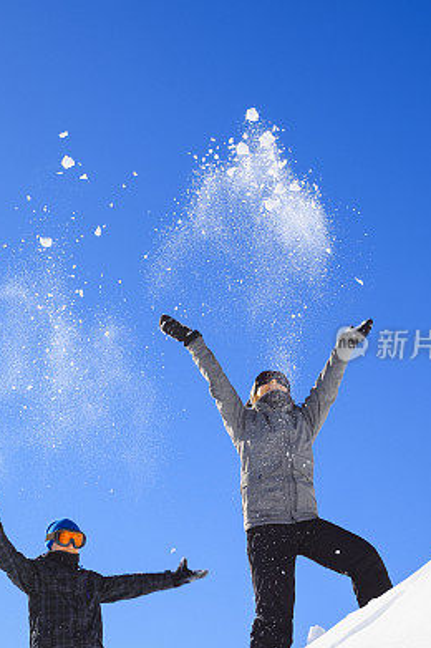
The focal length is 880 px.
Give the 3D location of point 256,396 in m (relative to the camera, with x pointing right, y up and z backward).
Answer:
(0.27, -0.50, -5.80)

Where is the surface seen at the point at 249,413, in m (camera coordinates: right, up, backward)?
(0.21, -0.59, -5.60)

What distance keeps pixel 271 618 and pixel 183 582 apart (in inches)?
78.7

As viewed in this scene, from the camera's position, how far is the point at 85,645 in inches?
235

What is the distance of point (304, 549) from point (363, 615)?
174cm

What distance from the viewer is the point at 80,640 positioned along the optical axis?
19.6ft

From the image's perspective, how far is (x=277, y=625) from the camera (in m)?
4.80

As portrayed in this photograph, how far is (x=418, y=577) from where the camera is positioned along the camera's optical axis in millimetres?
3473

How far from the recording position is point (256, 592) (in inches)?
196

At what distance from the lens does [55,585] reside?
620cm

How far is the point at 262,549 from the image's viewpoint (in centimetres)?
509

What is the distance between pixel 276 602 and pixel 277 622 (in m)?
0.11

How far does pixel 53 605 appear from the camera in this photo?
6.09 meters

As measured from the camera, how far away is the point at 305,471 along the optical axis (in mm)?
5409

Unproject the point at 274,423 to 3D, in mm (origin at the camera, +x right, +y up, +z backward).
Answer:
(366, -638, -5497)
